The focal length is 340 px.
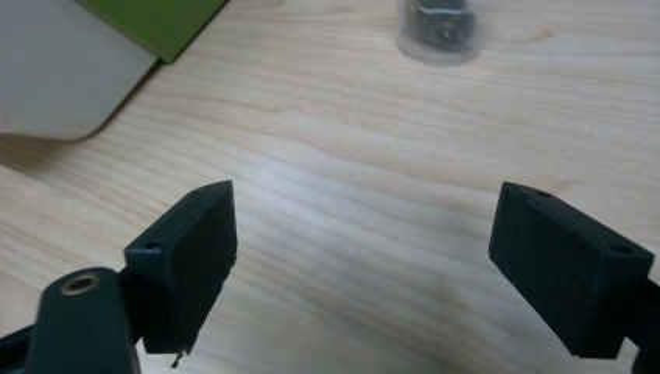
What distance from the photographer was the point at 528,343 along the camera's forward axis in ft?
0.350

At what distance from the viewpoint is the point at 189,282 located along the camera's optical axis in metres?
0.070

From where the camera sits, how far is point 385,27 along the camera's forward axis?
0.202 meters

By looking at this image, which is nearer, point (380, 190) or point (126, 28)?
point (380, 190)

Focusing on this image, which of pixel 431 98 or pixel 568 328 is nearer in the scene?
pixel 568 328

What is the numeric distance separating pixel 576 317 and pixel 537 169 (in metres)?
0.086

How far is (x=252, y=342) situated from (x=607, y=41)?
221 mm

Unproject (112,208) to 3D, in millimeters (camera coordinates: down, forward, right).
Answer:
(9, 155, -100)

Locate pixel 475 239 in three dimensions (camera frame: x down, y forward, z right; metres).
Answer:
(0.019, 0.127, 0.055)

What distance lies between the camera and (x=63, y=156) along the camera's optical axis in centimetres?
17.7

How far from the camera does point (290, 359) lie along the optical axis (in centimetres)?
11.3

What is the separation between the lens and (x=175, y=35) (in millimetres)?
203

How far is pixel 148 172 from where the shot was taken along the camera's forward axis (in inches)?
6.46

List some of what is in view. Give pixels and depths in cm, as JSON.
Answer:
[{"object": "small cup", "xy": [441, 28], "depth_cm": 16.3}]

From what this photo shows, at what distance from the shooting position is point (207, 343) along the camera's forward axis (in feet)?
0.390

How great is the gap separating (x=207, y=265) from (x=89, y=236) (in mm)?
104

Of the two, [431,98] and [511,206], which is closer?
[511,206]

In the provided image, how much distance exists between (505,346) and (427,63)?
0.138 metres
